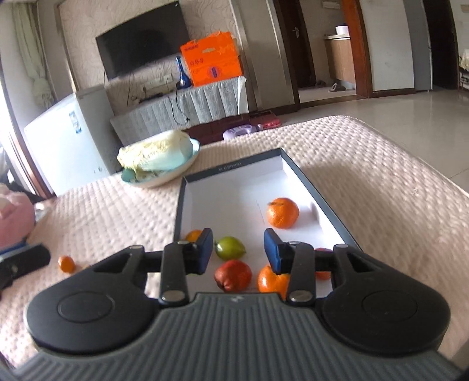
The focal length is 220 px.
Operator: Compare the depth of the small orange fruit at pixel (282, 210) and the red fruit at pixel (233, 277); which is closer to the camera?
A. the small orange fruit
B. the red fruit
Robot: B
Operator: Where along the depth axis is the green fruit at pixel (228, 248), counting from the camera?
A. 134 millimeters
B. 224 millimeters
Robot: B
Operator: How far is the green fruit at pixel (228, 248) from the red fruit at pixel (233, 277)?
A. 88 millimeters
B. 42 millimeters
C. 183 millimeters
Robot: B
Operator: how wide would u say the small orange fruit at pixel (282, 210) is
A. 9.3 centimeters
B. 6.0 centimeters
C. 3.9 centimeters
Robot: C
